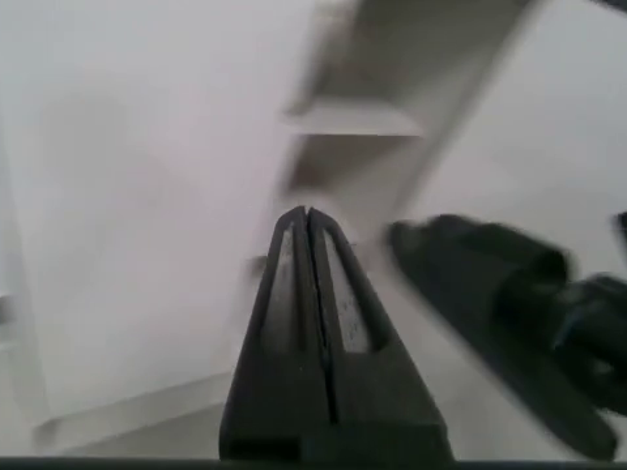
Are the camera and the spot at [34, 252] more than 54 centimetres apart? Yes or no?
No
Camera-to-spot at [175, 56] range? No need to be exact.
~23 centimetres
What is the direct line distance between the spot at [45, 51] and the spot at [227, 337]? No need to be exact.
~31 centimetres
When you look at this photo, can you tell me which of the two, the spot at [45, 51] or the spot at [131, 161], is positioned farther away from the camera that took it?
The spot at [131, 161]
The spot at [85, 350] and the spot at [150, 400]: which of them is farther from the lens?
The spot at [150, 400]
Depth estimate for the spot at [227, 337], please. No need to be exact.
~43 centimetres
how far apart the spot at [85, 350] and the spot at [175, 56]
No need to be exact.
~24 centimetres
Measure how far the spot at [34, 252] and the spot at [131, 161] are from each other. No need to be exact.
~8 centimetres
